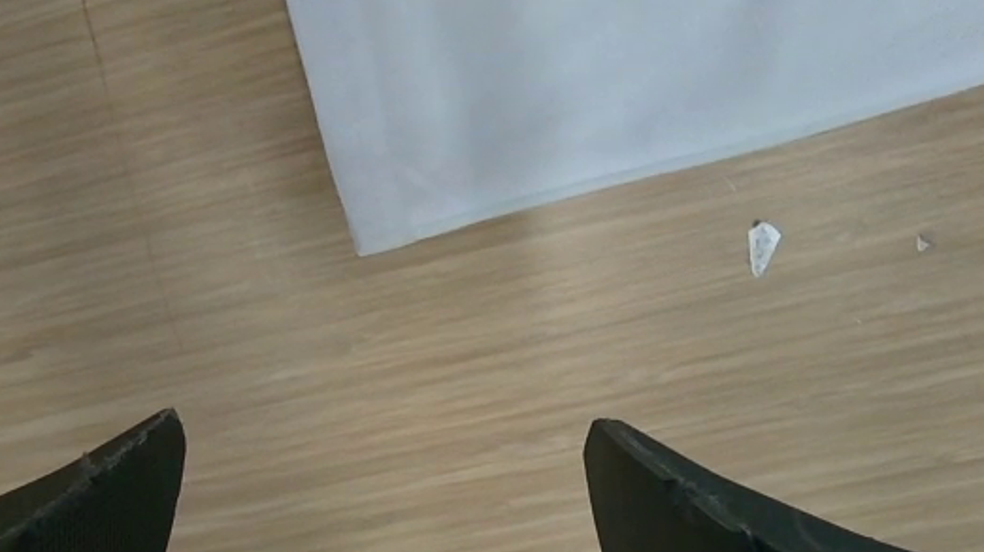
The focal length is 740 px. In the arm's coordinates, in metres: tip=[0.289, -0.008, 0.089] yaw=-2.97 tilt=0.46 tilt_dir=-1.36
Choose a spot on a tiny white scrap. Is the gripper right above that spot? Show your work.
Tiny white scrap: at (764, 236)
Where the gripper would land: (398, 298)
Error right in the picture ≈ 0.106 m
Error up in the picture ≈ 0.020 m
Picture right, in the arm's axes = (cos(yaw), sin(yaw)) = (cos(-2.97), sin(-2.97)) = (-0.985, -0.171)
Picture up, in the arm's axes = (-sin(yaw), cos(yaw)) = (0.171, -0.985)
Move = error right × picture right + error up × picture up = 0.106 × (-0.985, -0.171) + 0.020 × (0.171, -0.985) = (-0.101, -0.038) m
Goal = tip + move = (0.289, -0.008) + (-0.101, -0.038) = (0.188, -0.046) m
Distance to move = √((-0.101)² + (-0.038)²) = 0.108 m
Lined up (within 0.02 m)? 0.108 ≥ 0.02, so no
